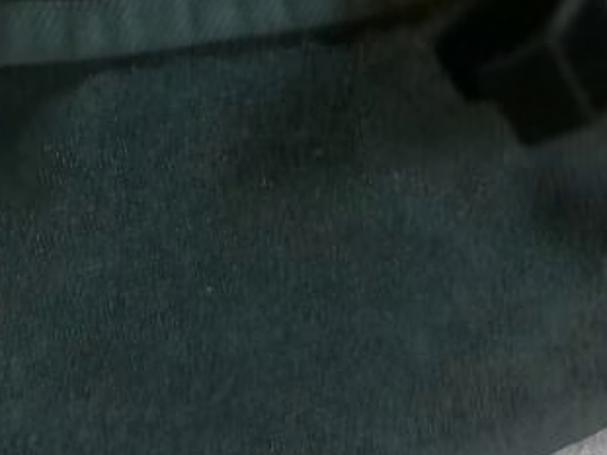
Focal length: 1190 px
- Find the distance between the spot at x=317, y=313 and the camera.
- Its depth is about 37.0 centimeters.
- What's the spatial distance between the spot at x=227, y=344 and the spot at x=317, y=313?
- 3.1 centimeters
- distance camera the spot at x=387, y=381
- About 37.2 centimeters from the camera.
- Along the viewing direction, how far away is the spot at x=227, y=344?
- Maybe 35.8 centimeters.
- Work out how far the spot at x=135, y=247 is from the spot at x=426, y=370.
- I get 10.0 centimeters.
